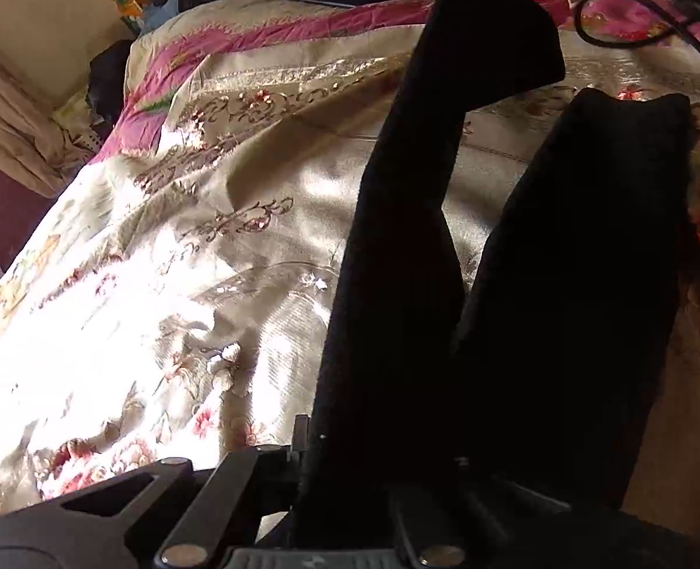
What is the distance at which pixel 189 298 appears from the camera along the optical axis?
422 millimetres

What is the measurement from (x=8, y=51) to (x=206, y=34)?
1.584m

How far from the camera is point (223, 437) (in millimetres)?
294

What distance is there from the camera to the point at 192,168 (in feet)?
1.834

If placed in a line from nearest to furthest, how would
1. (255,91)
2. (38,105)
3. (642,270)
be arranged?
1. (642,270)
2. (255,91)
3. (38,105)

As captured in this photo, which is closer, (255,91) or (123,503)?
(123,503)

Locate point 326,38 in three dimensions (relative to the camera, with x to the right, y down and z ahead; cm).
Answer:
(-2.7, -36.2, 56.7)

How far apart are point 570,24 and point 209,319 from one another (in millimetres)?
538

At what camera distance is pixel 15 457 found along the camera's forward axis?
38.7 centimetres

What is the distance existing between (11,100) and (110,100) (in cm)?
79.4

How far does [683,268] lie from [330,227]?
0.291 meters

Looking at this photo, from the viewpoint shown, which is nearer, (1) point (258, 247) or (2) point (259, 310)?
(2) point (259, 310)

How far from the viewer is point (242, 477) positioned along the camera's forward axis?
8.3 centimetres

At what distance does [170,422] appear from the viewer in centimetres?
32.6

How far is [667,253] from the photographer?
0.676ft

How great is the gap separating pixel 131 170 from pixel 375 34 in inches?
18.60

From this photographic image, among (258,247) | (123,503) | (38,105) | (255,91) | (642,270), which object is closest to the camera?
(123,503)

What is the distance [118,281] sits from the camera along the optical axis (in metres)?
0.513

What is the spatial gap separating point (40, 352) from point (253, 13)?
0.696 m

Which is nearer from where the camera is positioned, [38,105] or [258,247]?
[258,247]

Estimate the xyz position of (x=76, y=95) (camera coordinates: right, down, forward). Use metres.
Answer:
(-1.261, -0.935, 1.632)

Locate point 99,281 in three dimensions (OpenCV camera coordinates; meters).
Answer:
(-0.346, -0.010, 0.536)

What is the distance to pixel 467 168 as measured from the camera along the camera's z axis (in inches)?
13.54
